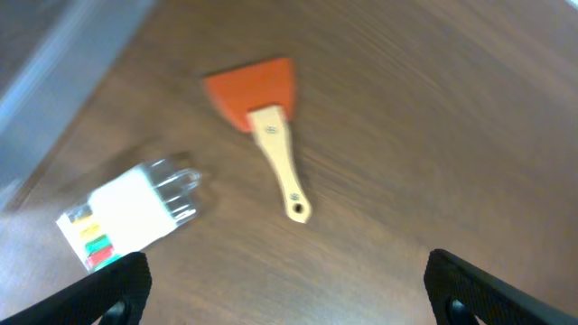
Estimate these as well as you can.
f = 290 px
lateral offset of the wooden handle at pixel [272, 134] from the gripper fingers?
1.9 centimeters to the left
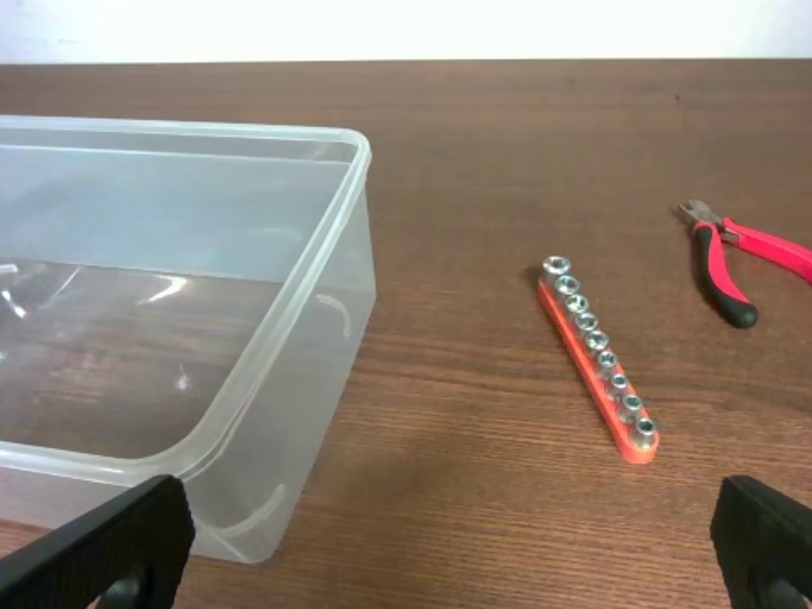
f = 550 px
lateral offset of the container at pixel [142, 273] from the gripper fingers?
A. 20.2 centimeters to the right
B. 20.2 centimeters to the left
B
